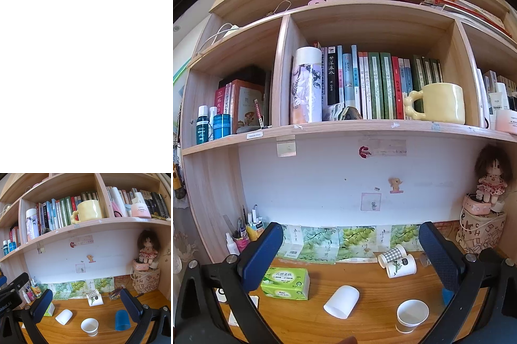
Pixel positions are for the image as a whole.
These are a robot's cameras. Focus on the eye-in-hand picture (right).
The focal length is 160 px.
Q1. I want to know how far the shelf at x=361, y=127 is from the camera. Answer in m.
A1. Approximately 0.250 meters.

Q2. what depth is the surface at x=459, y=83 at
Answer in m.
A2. Approximately 0.266 meters.

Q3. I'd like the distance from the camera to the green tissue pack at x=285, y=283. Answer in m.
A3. Approximately 0.346 meters.

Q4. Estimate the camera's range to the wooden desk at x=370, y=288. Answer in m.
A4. Approximately 0.396 meters.

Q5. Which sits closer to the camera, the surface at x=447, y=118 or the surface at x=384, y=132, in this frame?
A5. The surface at x=447, y=118.

